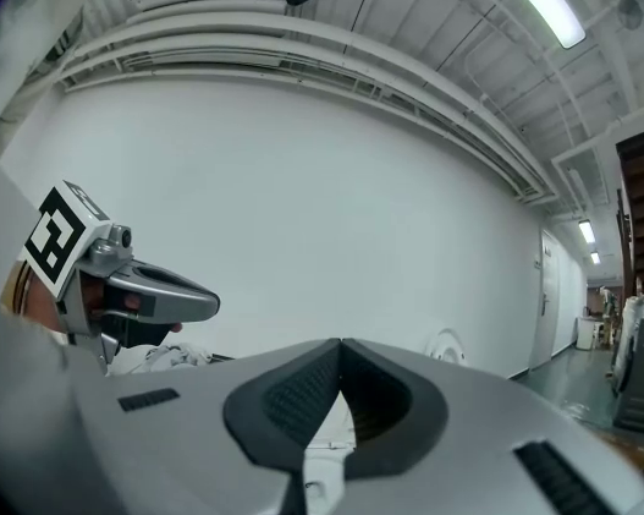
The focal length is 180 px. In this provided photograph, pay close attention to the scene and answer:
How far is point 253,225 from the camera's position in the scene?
992 mm

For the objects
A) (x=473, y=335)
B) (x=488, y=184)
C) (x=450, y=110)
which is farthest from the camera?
(x=488, y=184)

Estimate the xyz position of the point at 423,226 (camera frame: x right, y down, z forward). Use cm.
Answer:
(71.0, -21.3, 117.1)

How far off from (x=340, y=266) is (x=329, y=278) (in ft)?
0.309

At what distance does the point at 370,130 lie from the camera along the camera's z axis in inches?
47.19

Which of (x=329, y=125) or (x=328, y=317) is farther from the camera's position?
(x=329, y=125)

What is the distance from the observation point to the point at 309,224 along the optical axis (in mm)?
1041

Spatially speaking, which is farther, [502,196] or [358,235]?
[502,196]

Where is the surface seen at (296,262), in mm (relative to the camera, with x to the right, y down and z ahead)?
(-140, 27, 1006)

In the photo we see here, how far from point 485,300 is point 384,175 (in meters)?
1.357

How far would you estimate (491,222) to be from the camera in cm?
133.3

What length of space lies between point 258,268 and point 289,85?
1438 mm

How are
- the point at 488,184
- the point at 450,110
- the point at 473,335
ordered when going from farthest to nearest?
the point at 488,184, the point at 473,335, the point at 450,110

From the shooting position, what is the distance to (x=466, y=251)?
1.225 metres

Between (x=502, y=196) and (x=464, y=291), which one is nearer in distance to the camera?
(x=464, y=291)

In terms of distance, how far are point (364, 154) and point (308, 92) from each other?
2.345 ft

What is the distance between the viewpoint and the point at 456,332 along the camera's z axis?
1.048 metres

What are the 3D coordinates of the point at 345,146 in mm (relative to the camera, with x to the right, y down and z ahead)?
(150, -768, 1143)

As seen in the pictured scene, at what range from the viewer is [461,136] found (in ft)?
3.866

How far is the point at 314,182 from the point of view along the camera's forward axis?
1.076m

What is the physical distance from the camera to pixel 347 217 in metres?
1.083

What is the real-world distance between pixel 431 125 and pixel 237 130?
4.799 feet

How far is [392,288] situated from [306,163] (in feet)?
3.120
